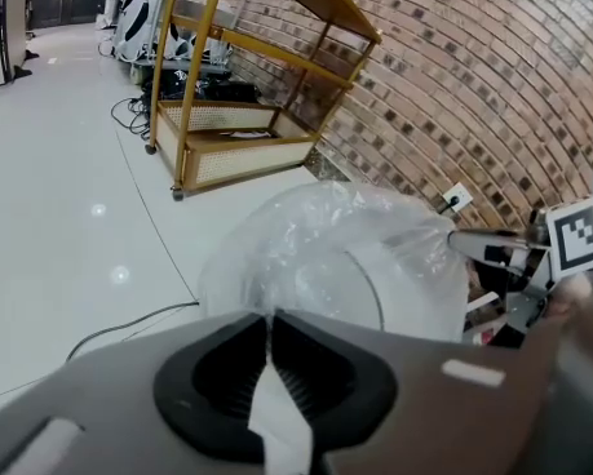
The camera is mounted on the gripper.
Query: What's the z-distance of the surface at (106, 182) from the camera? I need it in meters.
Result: 0.395 meters
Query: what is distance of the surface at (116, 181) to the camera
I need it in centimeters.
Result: 41.6 centimeters
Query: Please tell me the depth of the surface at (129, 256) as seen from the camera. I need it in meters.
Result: 0.359 meters
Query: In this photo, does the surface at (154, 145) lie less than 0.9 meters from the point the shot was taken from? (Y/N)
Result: Y
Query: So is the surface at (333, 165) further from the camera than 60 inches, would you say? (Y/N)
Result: N
